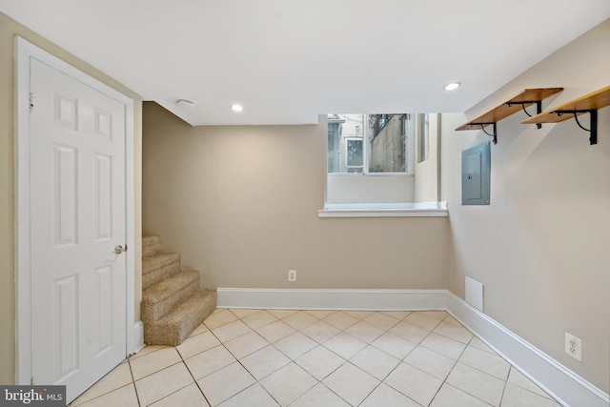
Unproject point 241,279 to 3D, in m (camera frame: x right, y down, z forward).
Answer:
(-0.75, 0.90, 2.71)

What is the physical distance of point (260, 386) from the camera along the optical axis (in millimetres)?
1509

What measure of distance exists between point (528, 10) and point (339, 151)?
2531 millimetres

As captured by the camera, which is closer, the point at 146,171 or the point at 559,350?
the point at 559,350

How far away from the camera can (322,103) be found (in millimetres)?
2088

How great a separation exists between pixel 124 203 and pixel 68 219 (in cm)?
42

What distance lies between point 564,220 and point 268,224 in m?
2.40

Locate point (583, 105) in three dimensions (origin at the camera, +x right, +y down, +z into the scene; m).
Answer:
(1.39, -0.49, 1.14)

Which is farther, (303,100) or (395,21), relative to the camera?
(303,100)

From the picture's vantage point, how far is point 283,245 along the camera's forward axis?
270 centimetres

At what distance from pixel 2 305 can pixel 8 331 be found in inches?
5.4

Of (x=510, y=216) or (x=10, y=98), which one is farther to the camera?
(x=510, y=216)

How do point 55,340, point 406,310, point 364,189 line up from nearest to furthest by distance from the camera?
1. point 55,340
2. point 406,310
3. point 364,189

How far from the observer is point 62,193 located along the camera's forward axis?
1.35 m

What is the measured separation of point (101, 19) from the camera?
1.14 m

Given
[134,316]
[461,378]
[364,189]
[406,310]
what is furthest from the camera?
[364,189]

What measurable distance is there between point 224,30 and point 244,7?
0.64 feet

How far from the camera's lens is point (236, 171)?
269 cm

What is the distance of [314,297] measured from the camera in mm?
2652

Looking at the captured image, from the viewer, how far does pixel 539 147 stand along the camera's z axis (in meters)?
1.51

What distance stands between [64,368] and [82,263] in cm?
60

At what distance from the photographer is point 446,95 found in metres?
1.95

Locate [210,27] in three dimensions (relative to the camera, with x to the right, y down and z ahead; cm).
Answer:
(-49, -91, 118)
